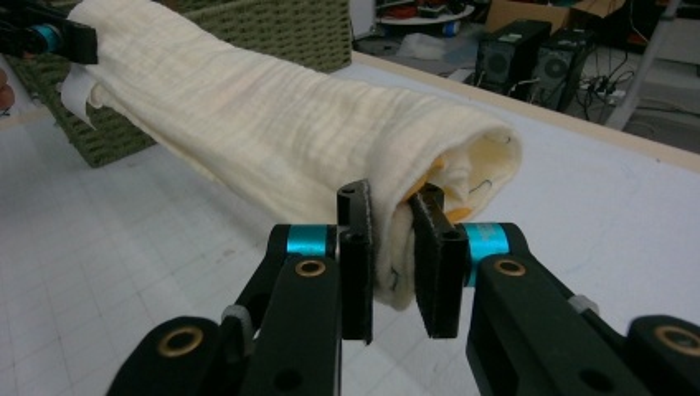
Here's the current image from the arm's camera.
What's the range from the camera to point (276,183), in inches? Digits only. 6.6
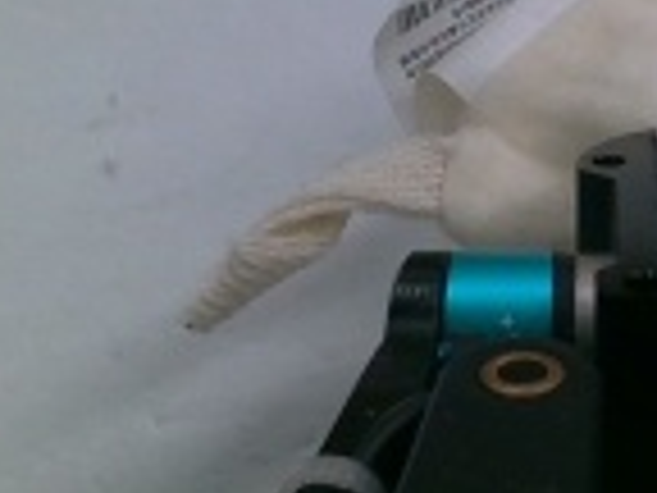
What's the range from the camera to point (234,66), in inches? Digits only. 6.5
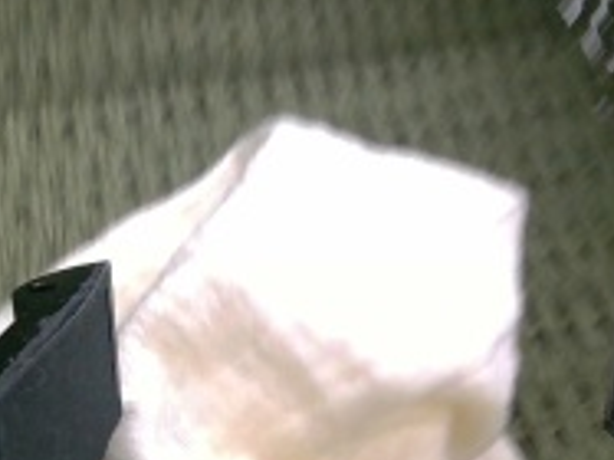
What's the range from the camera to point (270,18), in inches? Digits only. 10.0
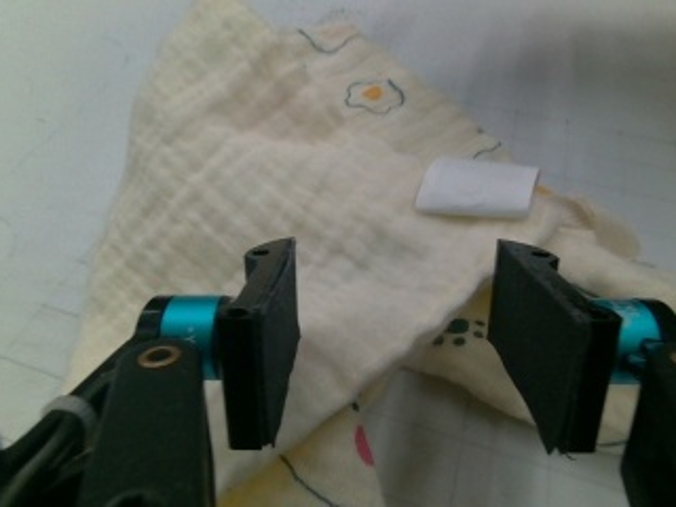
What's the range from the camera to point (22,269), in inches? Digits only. 6.7
